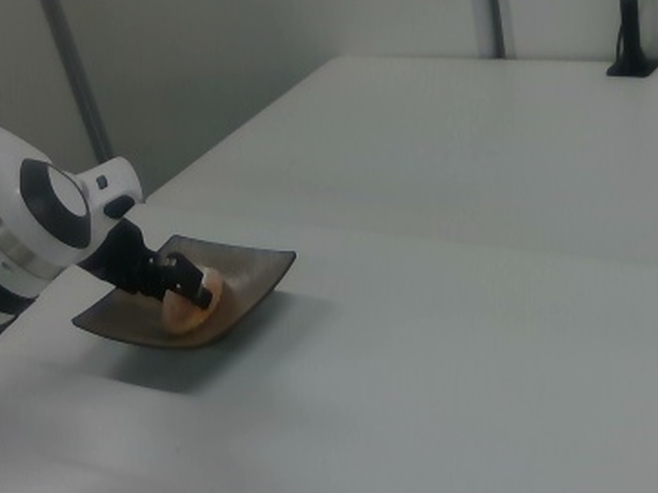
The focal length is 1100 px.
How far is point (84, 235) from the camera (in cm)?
109.6
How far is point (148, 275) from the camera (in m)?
1.282
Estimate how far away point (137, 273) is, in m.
1.276
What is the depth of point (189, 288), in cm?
128.4
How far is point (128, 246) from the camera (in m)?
1.237
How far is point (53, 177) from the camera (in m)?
1.096
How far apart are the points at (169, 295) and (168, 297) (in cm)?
0.4
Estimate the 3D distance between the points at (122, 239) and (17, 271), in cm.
18.0
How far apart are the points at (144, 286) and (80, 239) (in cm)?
24.7
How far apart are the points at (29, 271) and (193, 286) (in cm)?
25.1
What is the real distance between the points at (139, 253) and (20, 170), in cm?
19.2
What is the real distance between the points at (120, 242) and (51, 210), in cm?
17.0
